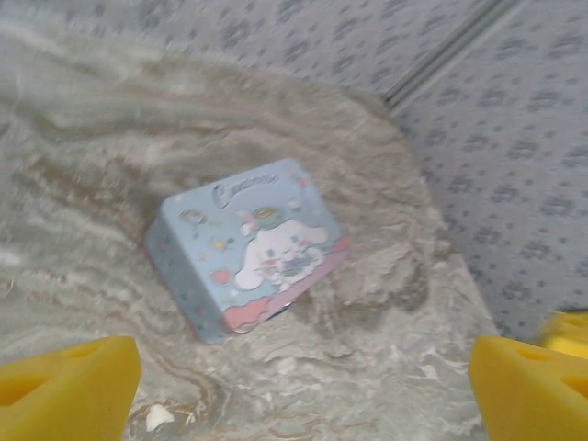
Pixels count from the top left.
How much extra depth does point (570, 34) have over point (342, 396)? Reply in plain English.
18.6 cm, approximately.
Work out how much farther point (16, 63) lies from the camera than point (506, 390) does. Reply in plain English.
27.3 cm farther.
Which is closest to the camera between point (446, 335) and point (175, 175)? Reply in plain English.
Point (175, 175).
